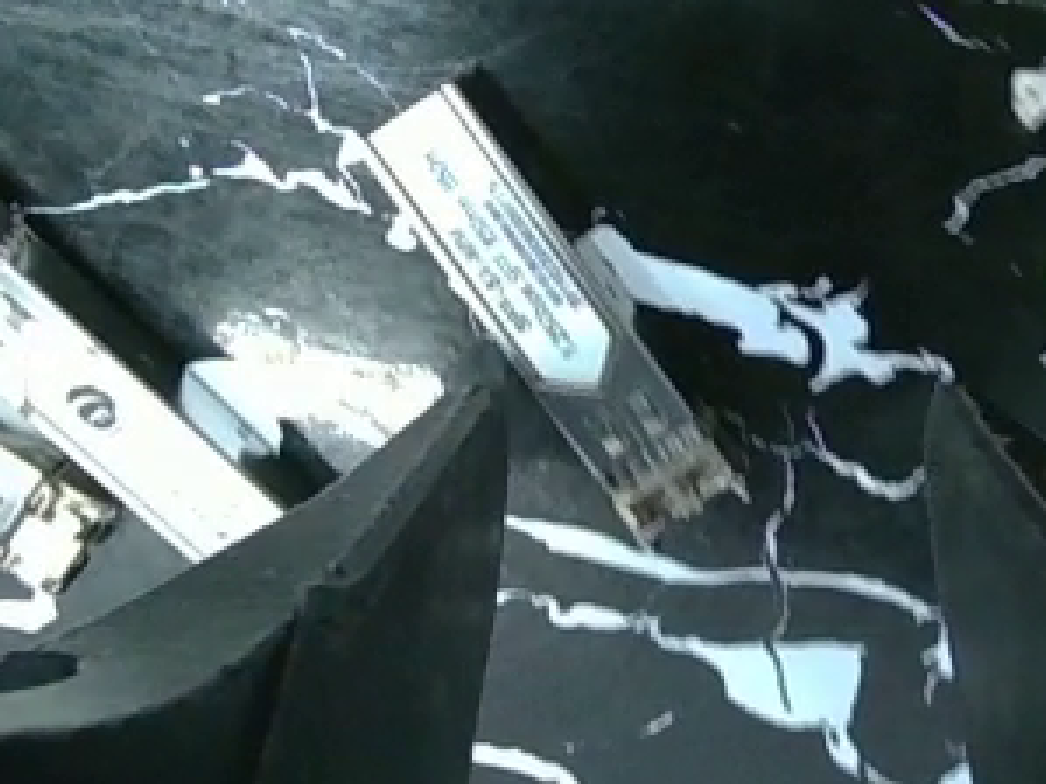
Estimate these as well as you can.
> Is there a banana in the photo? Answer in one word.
No
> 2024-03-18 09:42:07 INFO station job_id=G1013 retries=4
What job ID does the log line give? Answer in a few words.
G1013
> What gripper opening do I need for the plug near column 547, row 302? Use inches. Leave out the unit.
0.6
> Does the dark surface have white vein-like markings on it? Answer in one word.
Yes
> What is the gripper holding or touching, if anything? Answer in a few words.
Nothing; its jaws are open
